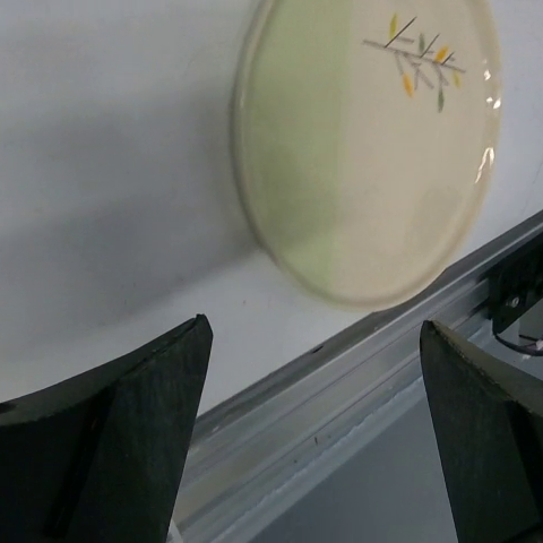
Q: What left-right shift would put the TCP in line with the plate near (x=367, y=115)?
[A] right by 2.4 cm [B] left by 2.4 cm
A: A
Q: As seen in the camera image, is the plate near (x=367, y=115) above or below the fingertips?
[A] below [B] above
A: B
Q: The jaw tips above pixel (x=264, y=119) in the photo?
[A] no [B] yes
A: A
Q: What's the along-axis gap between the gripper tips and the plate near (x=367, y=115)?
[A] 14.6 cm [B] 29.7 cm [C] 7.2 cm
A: A
